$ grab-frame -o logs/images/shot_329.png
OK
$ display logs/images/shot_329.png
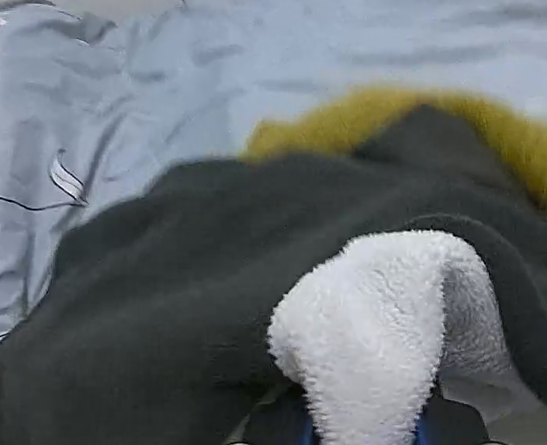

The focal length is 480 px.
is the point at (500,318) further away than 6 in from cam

No.

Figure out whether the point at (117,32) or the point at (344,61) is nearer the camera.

Out of the point at (344,61) and the point at (117,32), closest to the camera is the point at (344,61).

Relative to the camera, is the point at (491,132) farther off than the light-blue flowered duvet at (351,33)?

No.

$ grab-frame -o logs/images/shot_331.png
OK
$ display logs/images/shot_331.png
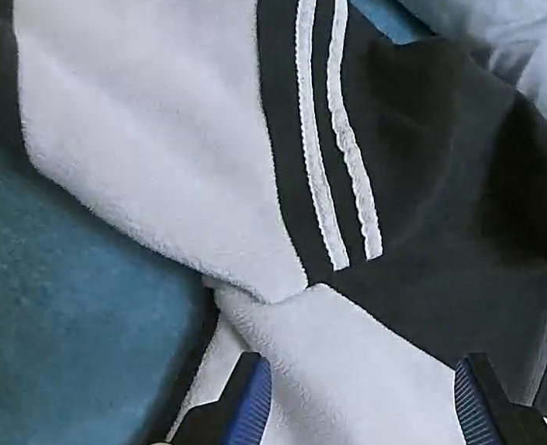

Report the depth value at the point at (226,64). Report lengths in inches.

The distance from the camera to the point at (226,64) is 7.5 in.

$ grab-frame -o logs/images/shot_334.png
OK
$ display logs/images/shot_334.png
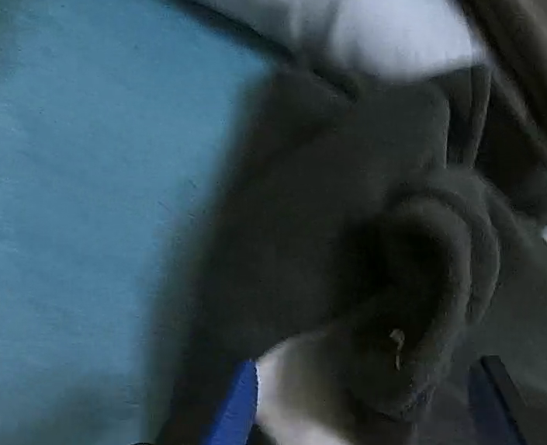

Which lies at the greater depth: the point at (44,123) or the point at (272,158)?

Given the point at (44,123) and the point at (272,158), the farther one from the lens is the point at (272,158).

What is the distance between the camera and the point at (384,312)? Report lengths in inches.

The z-distance from the camera to the point at (384,312) is 6.2 in.

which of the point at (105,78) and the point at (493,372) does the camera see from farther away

Between the point at (105,78) and the point at (493,372), the greater distance from the camera belongs to the point at (105,78).

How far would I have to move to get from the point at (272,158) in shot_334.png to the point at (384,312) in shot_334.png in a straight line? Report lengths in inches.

The straight-line distance between the point at (272,158) in shot_334.png and the point at (384,312) in shot_334.png is 3.3 in.

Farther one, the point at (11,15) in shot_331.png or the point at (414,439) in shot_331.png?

Given the point at (11,15) in shot_331.png and the point at (414,439) in shot_331.png, the farther one from the lens is the point at (414,439) in shot_331.png.

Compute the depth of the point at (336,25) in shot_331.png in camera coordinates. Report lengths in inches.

The point at (336,25) in shot_331.png is at a depth of 8.2 in.

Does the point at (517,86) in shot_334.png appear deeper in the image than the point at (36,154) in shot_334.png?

Yes.

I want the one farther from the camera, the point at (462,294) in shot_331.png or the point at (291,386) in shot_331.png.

Between the point at (462,294) in shot_331.png and the point at (291,386) in shot_331.png, the object deeper in the scene is the point at (462,294) in shot_331.png.

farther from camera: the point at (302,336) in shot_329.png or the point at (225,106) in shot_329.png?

Comparing how far the point at (302,336) in shot_329.png and the point at (225,106) in shot_329.png are from the camera, the farther is the point at (225,106) in shot_329.png.

